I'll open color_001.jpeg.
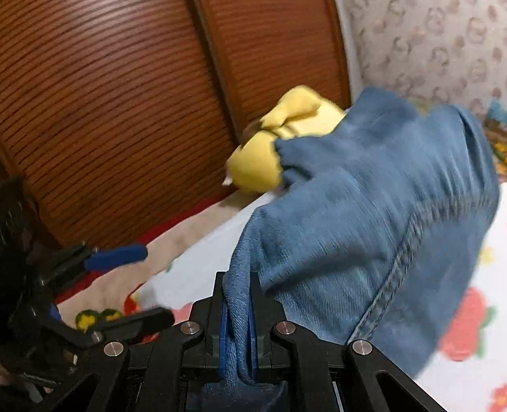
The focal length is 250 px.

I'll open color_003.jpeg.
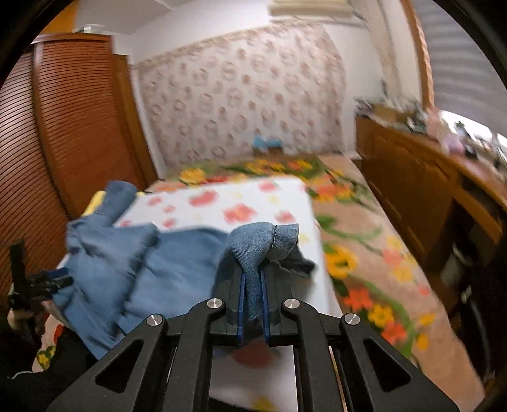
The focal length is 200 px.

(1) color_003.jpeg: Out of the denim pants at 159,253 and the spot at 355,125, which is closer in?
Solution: denim pants at 159,253
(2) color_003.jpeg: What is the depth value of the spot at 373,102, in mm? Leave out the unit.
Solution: 1374
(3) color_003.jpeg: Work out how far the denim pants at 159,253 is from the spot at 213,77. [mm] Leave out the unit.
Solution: 2091
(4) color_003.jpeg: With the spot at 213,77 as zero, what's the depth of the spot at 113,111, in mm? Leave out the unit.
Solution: -688
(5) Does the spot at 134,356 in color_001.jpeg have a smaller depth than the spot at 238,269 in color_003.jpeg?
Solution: yes
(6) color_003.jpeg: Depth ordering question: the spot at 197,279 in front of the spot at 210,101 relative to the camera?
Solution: yes
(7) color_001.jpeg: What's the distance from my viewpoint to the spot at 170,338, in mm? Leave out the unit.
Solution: 67
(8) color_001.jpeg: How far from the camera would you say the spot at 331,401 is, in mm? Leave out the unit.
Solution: 45
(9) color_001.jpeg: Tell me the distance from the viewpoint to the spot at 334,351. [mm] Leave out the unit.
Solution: 66
